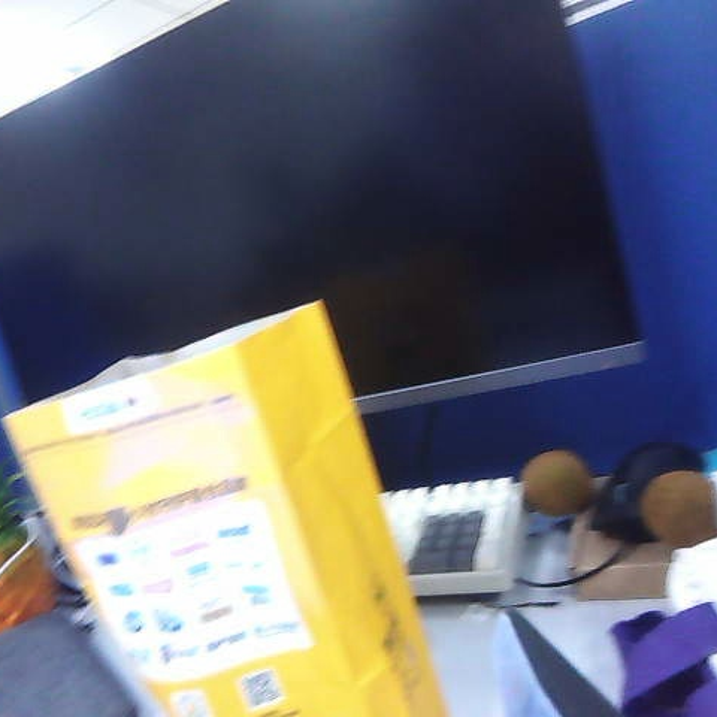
> from the fingertips, is the bag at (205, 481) under 11 centimeters away
no
